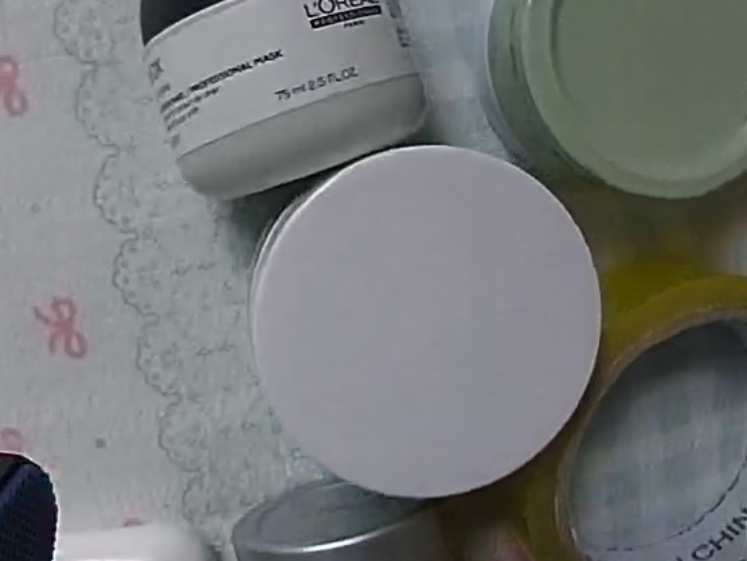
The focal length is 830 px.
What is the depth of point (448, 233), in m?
0.15
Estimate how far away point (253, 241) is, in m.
0.20
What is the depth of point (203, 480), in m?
0.20
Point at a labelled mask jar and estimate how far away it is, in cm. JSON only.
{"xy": [282, 71], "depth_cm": 14.8}
